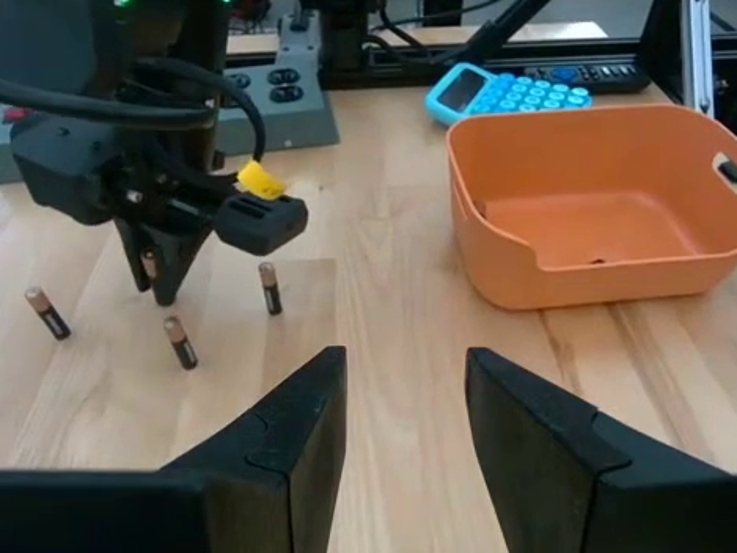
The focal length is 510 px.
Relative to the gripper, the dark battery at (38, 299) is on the left.
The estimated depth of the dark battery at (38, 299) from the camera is 12.7 inches.
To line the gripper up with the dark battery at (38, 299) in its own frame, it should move 8.7 inches left and 2.6 inches down.
